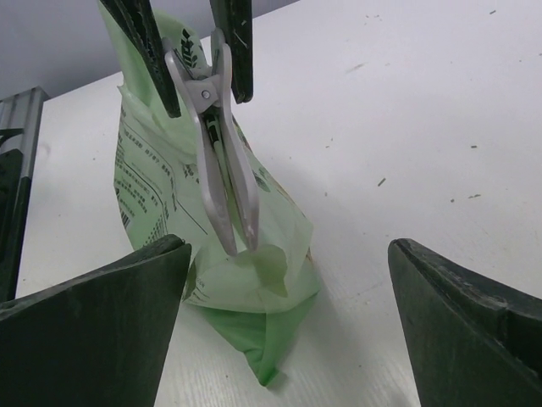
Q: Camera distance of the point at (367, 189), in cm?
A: The z-distance from the camera to the point at (367, 189) is 32.6 cm.
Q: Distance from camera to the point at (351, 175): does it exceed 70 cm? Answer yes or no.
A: No.
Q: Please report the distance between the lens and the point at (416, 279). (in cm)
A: The point at (416, 279) appears at a camera distance of 11.4 cm.
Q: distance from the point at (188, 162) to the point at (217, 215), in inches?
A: The distance of the point at (188, 162) from the point at (217, 215) is about 5.1 in.
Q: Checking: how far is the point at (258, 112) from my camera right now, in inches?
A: The range from the camera to the point at (258, 112) is 17.6 in.
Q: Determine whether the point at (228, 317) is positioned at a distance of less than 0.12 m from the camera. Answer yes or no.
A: No.
